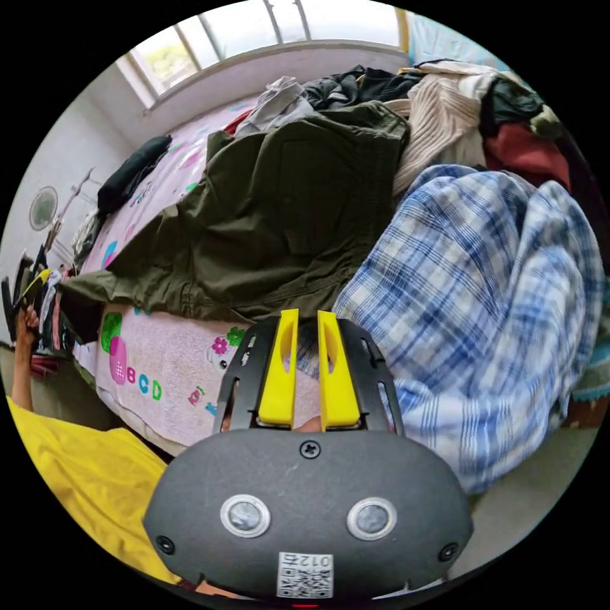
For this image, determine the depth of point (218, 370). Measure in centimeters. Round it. 26 centimeters
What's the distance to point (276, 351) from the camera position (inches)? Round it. 3 inches
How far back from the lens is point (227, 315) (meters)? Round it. 0.27 meters
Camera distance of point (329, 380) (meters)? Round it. 0.07 meters
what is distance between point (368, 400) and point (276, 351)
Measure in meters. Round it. 0.05 meters
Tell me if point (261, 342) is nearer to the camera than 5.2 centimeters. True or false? false
